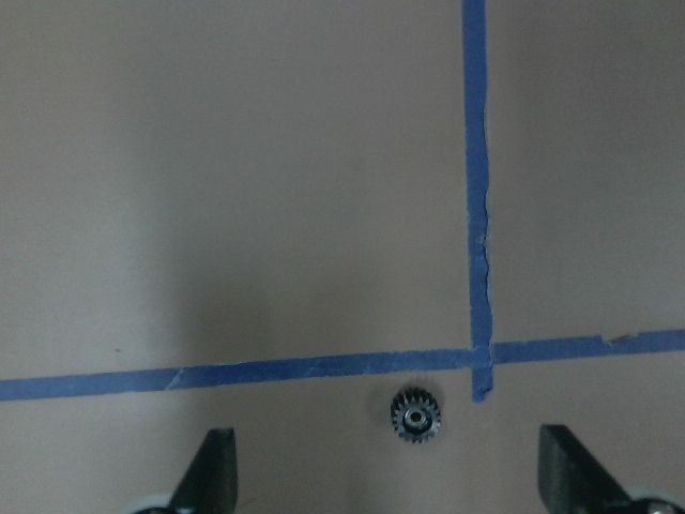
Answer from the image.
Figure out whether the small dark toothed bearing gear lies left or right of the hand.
Right

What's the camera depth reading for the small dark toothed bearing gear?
226 millimeters

